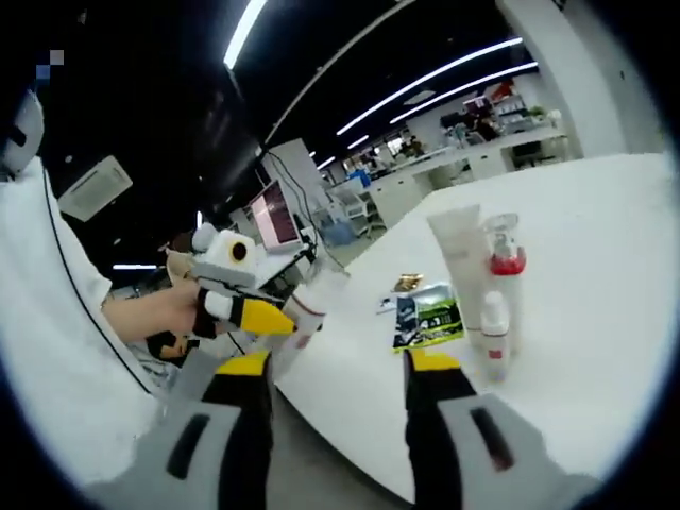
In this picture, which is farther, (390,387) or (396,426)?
(390,387)

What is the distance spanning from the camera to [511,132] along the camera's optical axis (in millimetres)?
2281

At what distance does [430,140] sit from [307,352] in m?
5.556

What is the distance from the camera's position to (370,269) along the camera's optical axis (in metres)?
0.656

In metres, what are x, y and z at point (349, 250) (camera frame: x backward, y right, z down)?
(-3.461, 0.169, -0.056)

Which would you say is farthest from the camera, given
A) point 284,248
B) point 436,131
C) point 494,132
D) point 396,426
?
point 436,131

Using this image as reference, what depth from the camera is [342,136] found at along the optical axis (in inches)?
202.98

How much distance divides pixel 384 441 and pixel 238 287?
0.842 feet

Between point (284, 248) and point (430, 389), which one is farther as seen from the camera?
point (284, 248)

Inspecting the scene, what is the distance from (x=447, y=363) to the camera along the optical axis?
79mm

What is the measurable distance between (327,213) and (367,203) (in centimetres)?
82.5

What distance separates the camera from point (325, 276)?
17.6 centimetres

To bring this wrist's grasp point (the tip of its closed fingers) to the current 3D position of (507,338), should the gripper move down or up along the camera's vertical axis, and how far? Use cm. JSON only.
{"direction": "down", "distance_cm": 2.5}

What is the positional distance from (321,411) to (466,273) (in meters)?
0.271

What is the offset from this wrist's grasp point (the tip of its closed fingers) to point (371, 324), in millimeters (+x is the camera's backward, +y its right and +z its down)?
(-288, 53, 82)

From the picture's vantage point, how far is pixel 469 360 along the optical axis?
0.742 feet

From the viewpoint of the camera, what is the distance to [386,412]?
0.726 ft

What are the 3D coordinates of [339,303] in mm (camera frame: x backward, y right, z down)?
(-558, 3, 126)

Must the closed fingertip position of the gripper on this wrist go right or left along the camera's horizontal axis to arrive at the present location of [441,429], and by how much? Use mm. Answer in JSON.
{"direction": "right", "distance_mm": 20}

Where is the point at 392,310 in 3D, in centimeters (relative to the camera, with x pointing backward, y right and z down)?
(-42.2, 10.8, 11.3)

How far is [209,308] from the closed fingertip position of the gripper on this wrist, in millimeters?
144

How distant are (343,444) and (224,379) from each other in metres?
0.223

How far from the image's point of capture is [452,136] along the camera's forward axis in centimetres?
371.9

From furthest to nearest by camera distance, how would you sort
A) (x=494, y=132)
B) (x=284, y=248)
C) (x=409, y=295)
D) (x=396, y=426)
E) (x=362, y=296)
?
(x=494, y=132) > (x=284, y=248) > (x=362, y=296) > (x=409, y=295) > (x=396, y=426)

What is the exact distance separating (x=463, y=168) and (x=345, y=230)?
2.645 m

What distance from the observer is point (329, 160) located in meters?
5.408

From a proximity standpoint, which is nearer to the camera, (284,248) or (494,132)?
(284,248)
